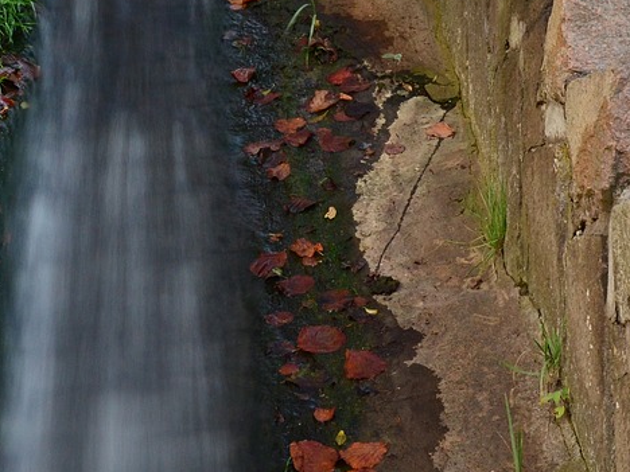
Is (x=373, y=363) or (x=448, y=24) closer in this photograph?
(x=373, y=363)

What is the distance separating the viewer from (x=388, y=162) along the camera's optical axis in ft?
12.7

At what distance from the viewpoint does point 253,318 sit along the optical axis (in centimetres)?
351

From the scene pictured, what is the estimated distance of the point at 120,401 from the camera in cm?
332

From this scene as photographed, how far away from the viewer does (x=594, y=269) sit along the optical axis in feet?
8.86

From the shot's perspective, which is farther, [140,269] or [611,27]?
[140,269]

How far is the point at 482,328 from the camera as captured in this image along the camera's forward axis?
127 inches

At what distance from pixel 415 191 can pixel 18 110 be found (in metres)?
1.42

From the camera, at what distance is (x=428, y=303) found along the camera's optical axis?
3346 mm

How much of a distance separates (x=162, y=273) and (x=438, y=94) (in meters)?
1.06

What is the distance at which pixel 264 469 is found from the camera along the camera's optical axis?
3.07 meters

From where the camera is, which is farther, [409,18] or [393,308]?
[409,18]

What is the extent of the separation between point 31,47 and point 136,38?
45 centimetres

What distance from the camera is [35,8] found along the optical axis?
4.82m

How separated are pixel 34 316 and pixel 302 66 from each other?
4.83ft

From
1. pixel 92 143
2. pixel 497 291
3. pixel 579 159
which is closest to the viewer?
pixel 579 159

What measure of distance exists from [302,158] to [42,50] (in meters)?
1.25

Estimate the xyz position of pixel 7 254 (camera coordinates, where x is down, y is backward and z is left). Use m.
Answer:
(0.05, -3.68, 0.91)

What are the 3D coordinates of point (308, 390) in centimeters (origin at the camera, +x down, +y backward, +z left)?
(39, -322, 2)

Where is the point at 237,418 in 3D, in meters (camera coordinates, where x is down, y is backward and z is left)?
(0.47, -3.23, 0.20)

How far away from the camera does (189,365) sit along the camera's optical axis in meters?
3.41

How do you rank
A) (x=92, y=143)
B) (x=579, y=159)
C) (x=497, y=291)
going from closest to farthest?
(x=579, y=159), (x=497, y=291), (x=92, y=143)

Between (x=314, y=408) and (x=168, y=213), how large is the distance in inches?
41.6
